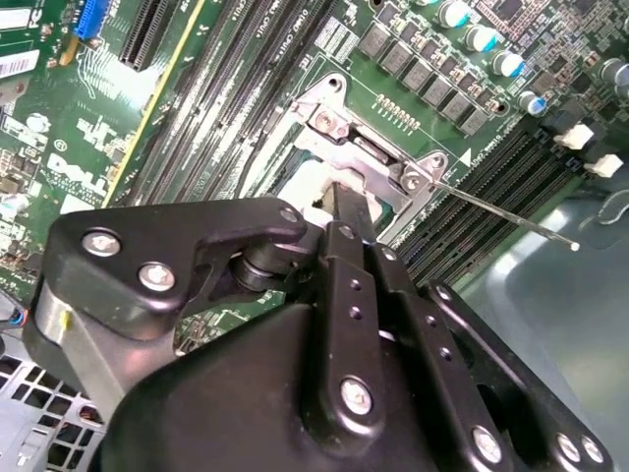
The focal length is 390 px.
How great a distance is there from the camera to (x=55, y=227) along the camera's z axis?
0.232 ft

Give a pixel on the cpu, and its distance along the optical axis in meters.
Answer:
[312,184], 0.170 meters

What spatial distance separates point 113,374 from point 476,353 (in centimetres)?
9.0

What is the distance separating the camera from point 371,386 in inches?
2.68

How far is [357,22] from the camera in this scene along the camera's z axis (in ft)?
0.468

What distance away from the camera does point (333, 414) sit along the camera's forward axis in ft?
0.198

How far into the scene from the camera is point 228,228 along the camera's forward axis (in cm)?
9.7

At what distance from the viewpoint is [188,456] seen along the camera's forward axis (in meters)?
0.051

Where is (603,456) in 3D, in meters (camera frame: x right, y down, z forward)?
(0.063, 0.049, 0.084)

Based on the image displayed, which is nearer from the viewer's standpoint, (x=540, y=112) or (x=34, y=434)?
(x=540, y=112)

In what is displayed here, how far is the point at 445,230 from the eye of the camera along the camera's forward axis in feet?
0.621

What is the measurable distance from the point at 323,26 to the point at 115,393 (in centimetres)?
13.5

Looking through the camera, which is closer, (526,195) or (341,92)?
(341,92)

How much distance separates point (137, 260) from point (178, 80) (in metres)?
0.087

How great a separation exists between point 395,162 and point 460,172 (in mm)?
31

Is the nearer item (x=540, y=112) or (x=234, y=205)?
(x=234, y=205)

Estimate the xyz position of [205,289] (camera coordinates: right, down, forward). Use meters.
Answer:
(-0.028, 0.015, 0.102)

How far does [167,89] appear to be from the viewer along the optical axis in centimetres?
13.3
